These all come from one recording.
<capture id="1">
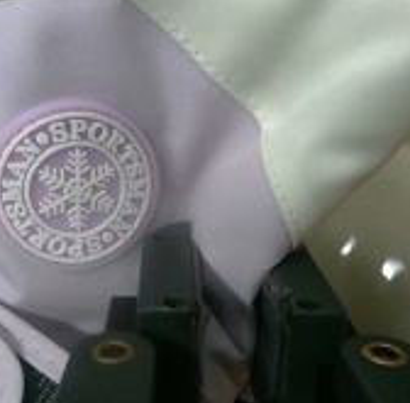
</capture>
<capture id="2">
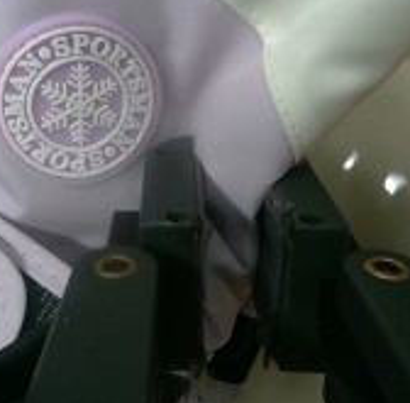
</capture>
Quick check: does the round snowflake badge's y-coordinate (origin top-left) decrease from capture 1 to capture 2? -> yes
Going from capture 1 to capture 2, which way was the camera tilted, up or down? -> down
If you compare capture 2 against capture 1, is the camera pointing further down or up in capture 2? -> down
